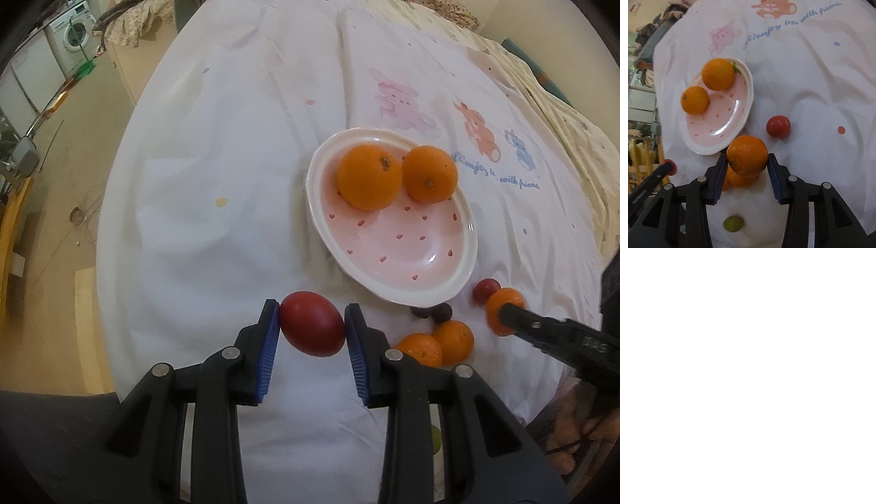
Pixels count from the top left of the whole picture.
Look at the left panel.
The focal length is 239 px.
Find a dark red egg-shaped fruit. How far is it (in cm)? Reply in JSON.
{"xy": [312, 328], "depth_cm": 10.6}
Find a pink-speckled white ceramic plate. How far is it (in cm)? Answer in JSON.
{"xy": [457, 288], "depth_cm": 19.4}
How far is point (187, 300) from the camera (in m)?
0.15
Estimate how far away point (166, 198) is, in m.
0.17
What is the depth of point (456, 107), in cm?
32.8
